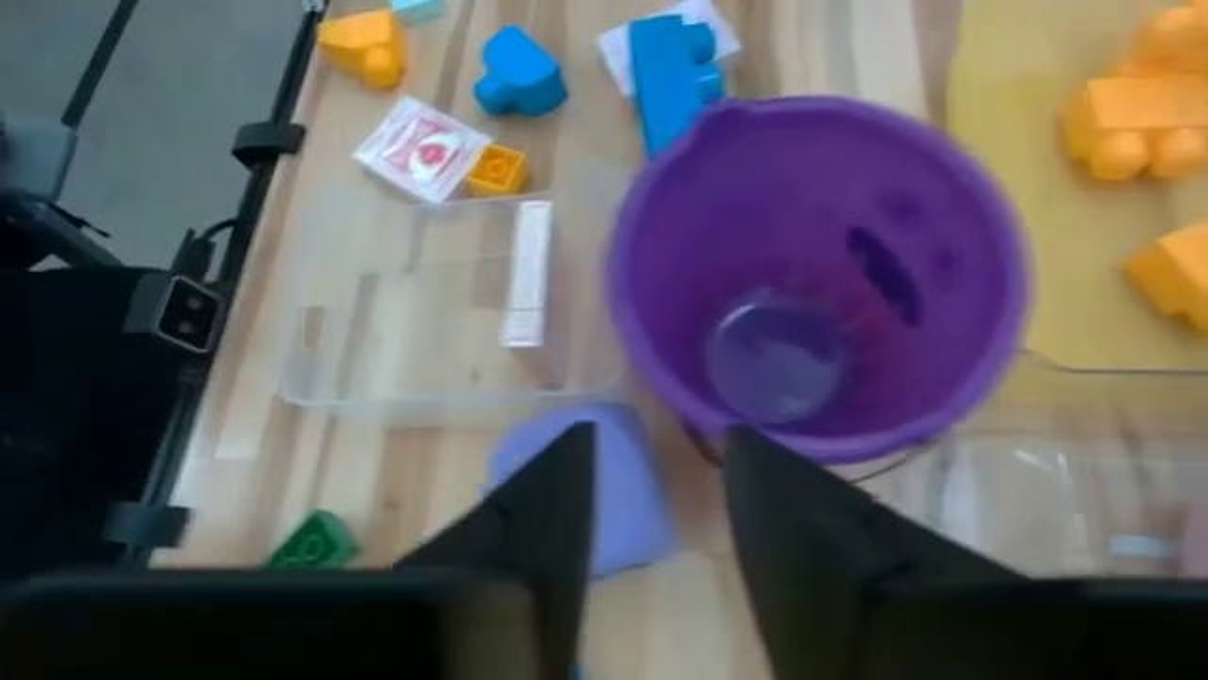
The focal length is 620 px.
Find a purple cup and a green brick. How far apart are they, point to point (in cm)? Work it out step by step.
Purple cup: pixel (816, 204), depth: about 32.4 cm
Green brick: pixel (321, 544), depth: about 35.6 cm
Difference in the image plane: about 33.6 cm
Depth difference = 35.6 - 32.4 = 3.2 cm
Distance = sqrt(difference in the image plane^2 + depth difference^2) = sqrt(33.6^2 + 3.2^2) = 33.8 cm
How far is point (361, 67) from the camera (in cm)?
50.2
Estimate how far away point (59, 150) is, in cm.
53.4
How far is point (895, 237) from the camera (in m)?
0.31
